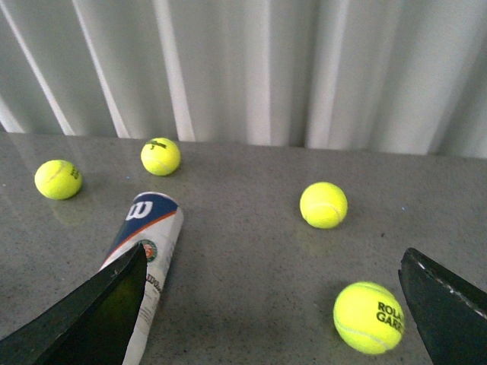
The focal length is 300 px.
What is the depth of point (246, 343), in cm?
33.2
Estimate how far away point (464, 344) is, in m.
0.074
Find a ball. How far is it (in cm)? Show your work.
Location: (368, 317)
Opposite edges: (345, 342), (393, 294)
Size in pixels = √((393 - 345)² + (342 - 294)²) = 68 px
Physical size ≈ 6.8 cm
Distance = focal length × physical size / size in pixels = 300 × 6.8 / 68 = 30.0 cm
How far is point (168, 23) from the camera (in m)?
0.500
